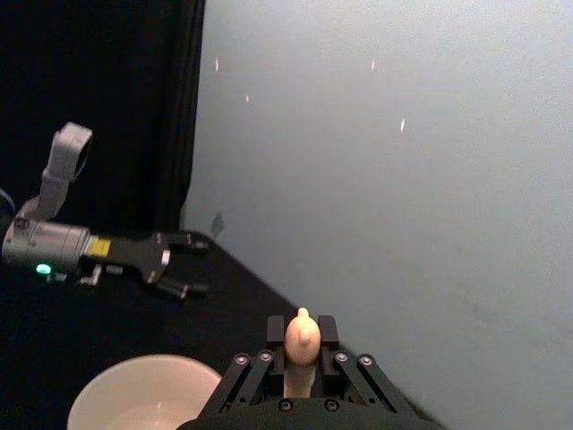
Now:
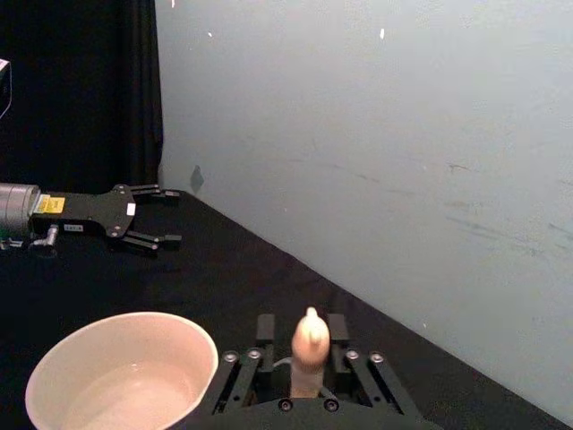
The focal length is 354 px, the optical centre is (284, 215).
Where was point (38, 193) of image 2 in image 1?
[88, 235]
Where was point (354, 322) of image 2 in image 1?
hidden
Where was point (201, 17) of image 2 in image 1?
[242, 82]
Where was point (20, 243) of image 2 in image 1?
[64, 276]
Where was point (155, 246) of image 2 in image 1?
[183, 295]
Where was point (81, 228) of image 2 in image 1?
[120, 270]
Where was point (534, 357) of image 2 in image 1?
out of view
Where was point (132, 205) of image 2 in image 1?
[167, 254]
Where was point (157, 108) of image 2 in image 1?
[188, 154]
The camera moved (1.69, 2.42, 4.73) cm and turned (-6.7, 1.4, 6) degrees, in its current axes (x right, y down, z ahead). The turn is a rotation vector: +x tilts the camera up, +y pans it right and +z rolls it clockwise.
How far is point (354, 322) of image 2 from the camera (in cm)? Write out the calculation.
In image 1: hidden, so can't triangulate
Depth ≈ 46.2 cm
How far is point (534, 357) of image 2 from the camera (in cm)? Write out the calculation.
In image 1: out of view, so can't triangulate
Depth ≈ 36.3 cm
